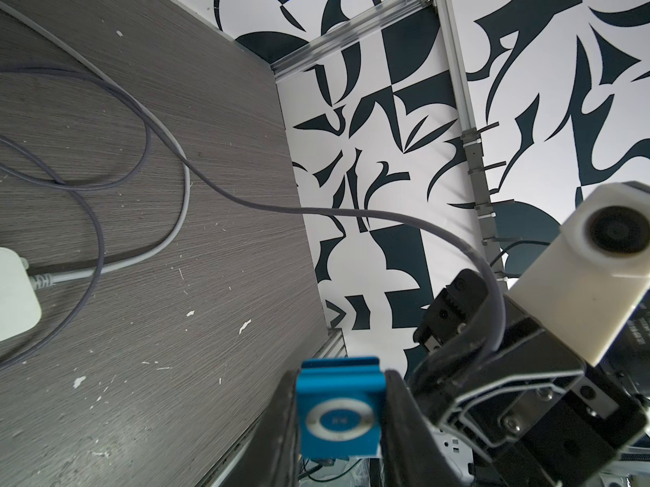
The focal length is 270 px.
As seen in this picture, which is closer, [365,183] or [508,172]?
[508,172]

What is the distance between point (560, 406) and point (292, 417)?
0.14m

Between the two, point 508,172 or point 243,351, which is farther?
point 508,172

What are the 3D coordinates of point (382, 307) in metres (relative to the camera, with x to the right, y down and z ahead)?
(0.167, 0.168, 0.771)

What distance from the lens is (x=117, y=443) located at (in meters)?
0.32

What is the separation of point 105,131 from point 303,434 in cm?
42.9

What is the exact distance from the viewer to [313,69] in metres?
0.75

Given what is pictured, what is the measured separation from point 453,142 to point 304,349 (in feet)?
1.93

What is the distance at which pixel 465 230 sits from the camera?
647 mm

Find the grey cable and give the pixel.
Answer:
(360, 212)

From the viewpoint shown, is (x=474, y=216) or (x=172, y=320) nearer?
(x=172, y=320)

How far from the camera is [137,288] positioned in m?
0.36

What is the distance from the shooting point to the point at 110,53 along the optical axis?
372mm

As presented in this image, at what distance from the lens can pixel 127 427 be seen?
13.09 inches

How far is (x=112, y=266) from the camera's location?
0.33 meters

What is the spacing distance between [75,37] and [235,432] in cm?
56.2

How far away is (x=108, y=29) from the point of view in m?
0.38

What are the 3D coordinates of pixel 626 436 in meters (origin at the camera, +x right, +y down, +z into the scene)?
(0.132, 0.080, 0.116)
